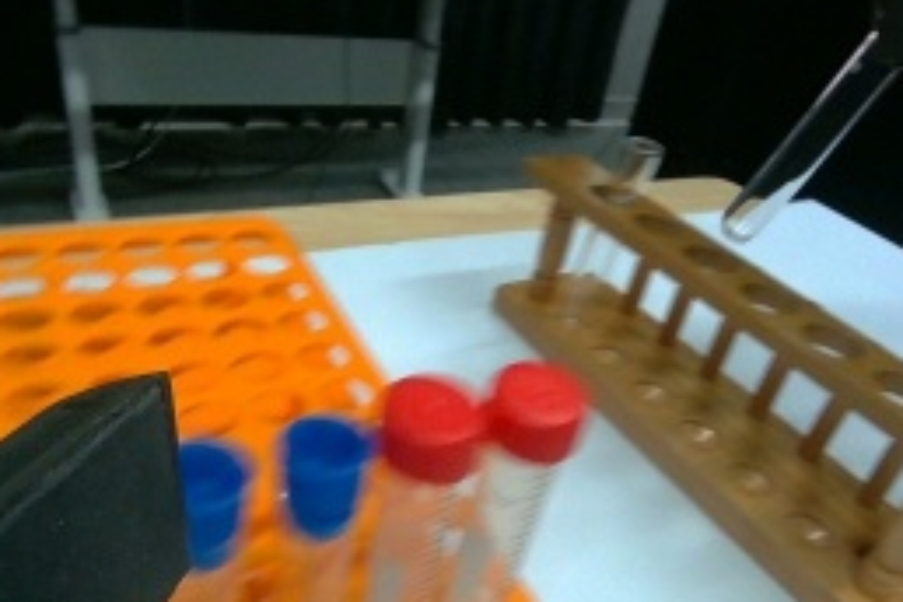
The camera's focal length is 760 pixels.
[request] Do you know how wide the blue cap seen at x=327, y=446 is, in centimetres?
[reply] 1.3 centimetres
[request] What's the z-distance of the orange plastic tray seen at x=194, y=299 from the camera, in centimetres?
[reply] 28.4 centimetres
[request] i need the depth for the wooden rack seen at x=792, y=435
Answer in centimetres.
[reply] 34.0 centimetres
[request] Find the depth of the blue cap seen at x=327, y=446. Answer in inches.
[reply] 5.3 inches
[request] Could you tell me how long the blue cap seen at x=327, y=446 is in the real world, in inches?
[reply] 0.8 inches
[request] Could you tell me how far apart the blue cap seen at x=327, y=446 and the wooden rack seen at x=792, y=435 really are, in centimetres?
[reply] 26.5 centimetres
